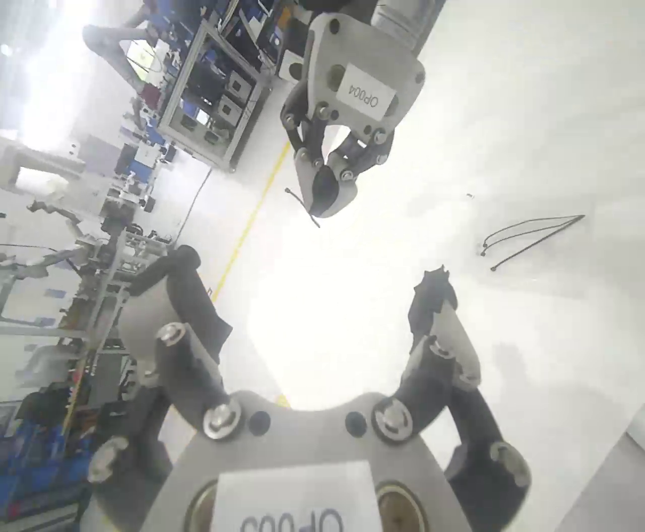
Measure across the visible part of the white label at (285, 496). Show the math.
True size ~ 3.3 cm
Edges: (216, 496), (375, 496)
Size in the image = 375 - 216 = 159 px
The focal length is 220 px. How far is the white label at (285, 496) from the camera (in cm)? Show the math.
Depth = focal length * true size / size in the image = 220 * 3.3 / 159 = 4.6 cm
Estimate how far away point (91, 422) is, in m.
2.985
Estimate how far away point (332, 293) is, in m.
0.460
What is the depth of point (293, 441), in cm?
5.6
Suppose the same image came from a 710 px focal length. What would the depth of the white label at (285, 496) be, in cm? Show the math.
Depth = focal length * true size / size in the image = 710 * 3.3 / 159 = 14.7 cm
